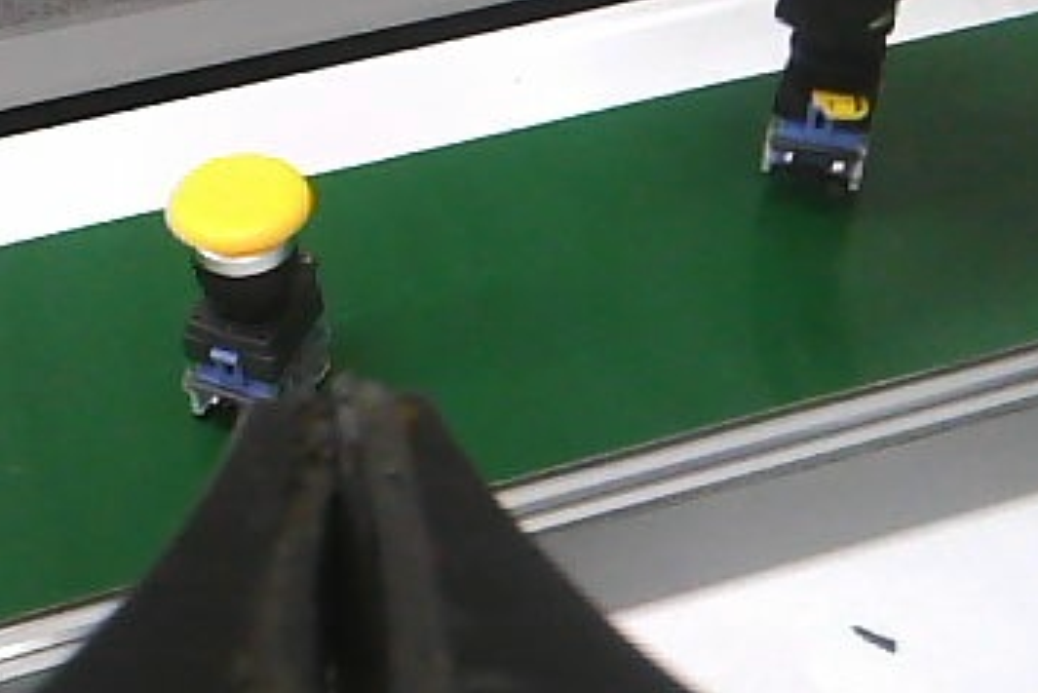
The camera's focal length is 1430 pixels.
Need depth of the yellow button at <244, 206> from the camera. 35.5 cm.
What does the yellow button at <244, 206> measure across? 3.6 cm.
